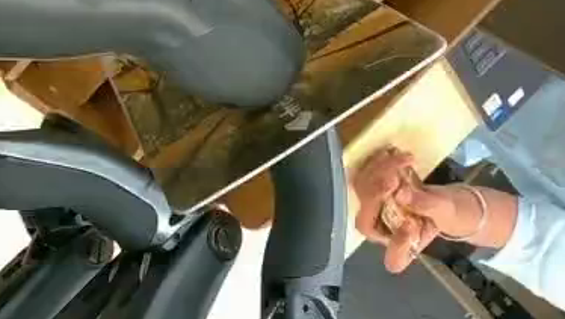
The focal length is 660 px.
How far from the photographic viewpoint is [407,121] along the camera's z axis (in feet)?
1.870

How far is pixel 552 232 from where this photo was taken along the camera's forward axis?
78.4 cm

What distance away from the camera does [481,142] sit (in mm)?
990

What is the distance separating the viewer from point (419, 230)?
527 mm

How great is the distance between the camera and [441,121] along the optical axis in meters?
0.600

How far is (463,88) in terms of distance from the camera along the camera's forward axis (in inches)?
22.28

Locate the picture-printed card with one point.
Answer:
(340, 76)

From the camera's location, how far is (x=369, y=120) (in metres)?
0.528

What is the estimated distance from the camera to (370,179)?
0.542 meters
